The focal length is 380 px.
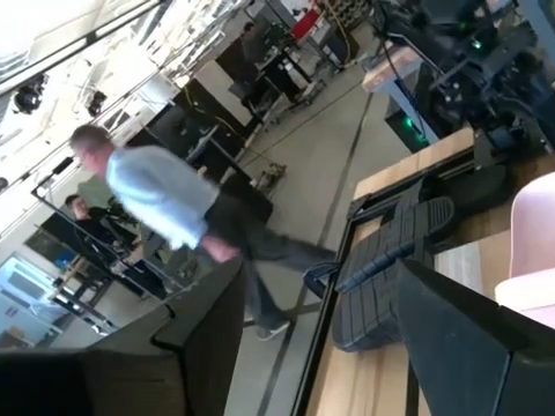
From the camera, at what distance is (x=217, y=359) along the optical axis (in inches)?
2.99

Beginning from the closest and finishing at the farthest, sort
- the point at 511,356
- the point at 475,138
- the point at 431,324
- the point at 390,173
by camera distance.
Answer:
the point at 511,356 < the point at 431,324 < the point at 475,138 < the point at 390,173

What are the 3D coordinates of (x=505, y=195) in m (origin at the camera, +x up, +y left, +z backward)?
(0.020, -0.381, -0.607)

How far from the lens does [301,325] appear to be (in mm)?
2326

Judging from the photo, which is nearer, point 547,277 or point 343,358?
point 547,277

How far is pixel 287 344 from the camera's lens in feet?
7.542

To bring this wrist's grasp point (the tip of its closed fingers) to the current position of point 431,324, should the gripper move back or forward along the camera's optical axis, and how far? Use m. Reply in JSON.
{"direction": "back", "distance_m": 0.029}

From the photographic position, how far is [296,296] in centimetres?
261.1

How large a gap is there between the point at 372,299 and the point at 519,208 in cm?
29.5

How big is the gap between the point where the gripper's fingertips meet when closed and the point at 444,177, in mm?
741

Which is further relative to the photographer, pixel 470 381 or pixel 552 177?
pixel 552 177

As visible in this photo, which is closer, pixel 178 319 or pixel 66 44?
pixel 178 319

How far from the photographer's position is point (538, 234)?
0.317 metres

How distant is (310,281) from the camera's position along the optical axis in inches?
33.44

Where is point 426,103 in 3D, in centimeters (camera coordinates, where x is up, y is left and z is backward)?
(55.8, -79.3, -196.3)

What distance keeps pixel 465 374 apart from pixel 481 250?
361 millimetres

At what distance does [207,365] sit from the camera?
0.227 ft

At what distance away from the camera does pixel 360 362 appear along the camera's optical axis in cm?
60.8

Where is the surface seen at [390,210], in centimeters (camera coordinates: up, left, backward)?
(-0.7, -26.0, -85.4)

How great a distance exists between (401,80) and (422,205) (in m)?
1.370

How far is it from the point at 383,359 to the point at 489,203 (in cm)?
31.4

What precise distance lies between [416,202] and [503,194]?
0.463 feet

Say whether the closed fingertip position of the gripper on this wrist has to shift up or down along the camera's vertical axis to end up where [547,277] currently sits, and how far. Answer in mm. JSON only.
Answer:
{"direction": "down", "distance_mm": 27}

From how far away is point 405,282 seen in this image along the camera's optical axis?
95 mm

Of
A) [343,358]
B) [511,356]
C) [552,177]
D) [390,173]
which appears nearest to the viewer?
[511,356]

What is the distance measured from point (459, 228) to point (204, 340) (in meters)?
0.672

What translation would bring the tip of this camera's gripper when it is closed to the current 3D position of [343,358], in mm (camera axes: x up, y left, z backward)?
(-241, -101, -531)
